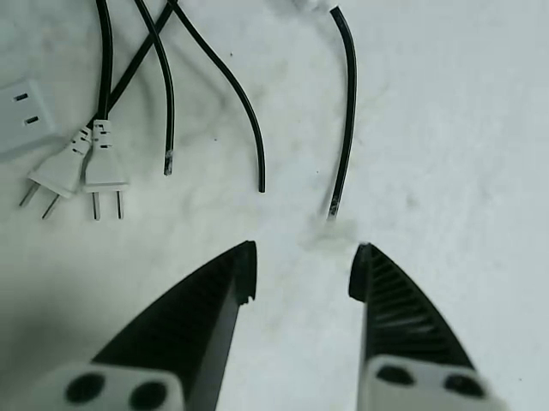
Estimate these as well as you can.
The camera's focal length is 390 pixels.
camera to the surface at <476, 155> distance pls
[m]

0.248

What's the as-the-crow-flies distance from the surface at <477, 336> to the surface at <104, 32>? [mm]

288

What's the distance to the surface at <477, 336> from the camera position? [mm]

251

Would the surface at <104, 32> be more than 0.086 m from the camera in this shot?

Yes.

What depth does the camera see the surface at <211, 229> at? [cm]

22.6

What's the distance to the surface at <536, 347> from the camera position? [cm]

25.7

